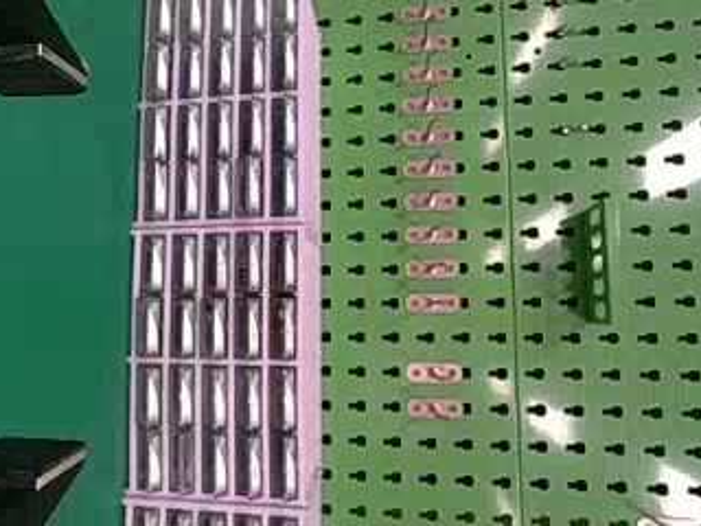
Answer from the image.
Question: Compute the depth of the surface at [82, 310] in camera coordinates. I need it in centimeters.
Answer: It's about 50.1 cm away.

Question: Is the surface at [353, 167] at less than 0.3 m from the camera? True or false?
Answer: false

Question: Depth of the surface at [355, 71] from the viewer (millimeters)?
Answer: About 742 mm from the camera.

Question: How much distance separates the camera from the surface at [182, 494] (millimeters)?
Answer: 542 mm, roughly.

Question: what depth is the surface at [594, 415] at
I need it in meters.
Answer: Approximately 0.662 m.

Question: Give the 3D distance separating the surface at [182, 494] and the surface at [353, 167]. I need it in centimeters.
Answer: Somewhere around 50.0 cm.

